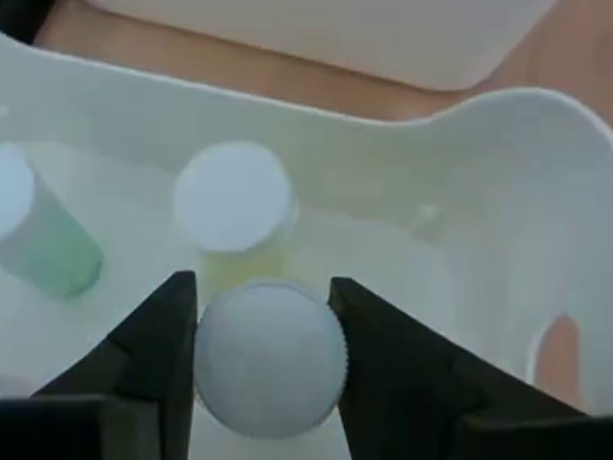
farther one between the white-capped bottle at (266, 359) and the spot at (229, 9): the spot at (229, 9)
viewer distance to the green bottle: 4.6 inches
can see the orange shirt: N
the spot at (430, 133) camera depth: 5.5 inches
